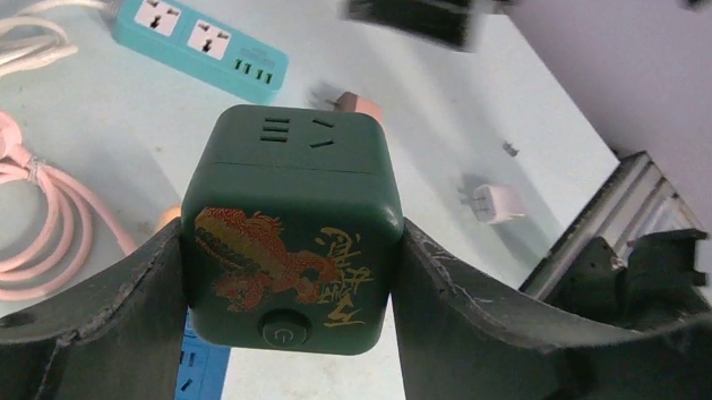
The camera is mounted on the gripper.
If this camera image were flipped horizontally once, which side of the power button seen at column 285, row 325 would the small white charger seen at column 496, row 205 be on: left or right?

Left

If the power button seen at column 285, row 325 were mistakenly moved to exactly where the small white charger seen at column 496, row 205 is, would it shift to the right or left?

Right

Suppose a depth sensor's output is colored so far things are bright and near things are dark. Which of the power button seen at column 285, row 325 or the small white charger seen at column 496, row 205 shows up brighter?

The small white charger

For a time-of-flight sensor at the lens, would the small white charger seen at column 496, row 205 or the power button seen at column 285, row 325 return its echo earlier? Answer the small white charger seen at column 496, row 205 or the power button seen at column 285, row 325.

The power button

